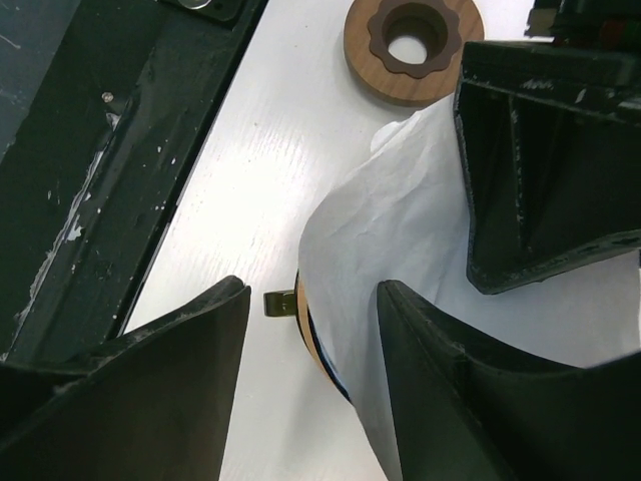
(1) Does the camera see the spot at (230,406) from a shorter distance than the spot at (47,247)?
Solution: Yes.
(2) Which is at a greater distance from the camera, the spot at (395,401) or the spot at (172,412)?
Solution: The spot at (395,401).
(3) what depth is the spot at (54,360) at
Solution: 11.2in.
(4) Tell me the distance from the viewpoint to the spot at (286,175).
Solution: 11.6in.
